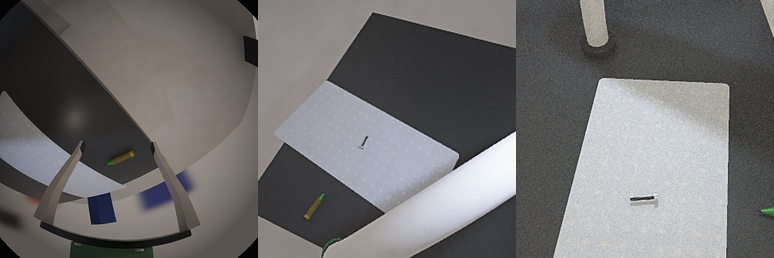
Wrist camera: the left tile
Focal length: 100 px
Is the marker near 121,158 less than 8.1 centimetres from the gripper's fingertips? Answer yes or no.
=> No
